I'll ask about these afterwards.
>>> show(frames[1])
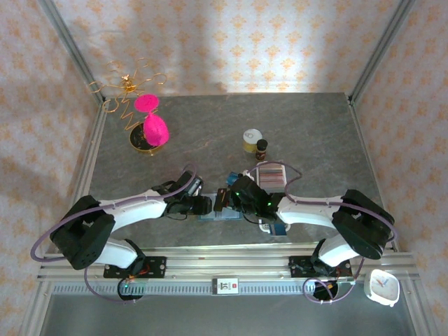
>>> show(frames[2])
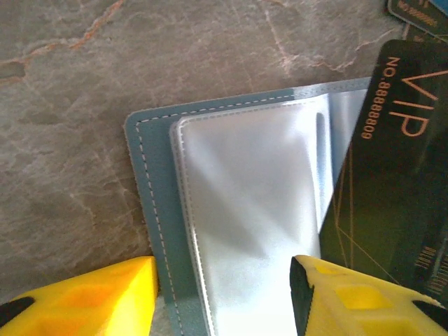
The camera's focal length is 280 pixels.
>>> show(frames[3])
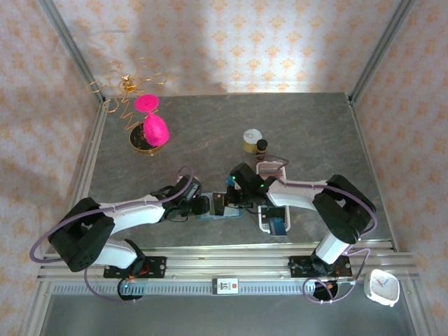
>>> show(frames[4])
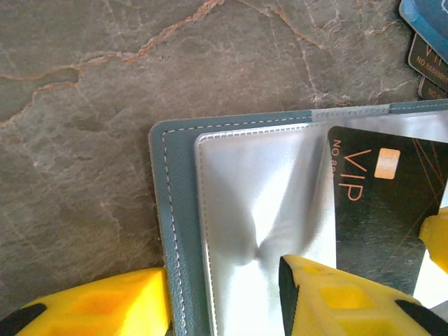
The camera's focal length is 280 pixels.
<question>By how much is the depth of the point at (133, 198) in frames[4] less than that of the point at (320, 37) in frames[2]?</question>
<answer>0.021 m</answer>
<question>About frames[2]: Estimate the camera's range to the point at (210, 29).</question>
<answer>About 0.090 m</answer>
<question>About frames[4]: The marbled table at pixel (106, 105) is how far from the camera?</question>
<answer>About 0.080 m</answer>
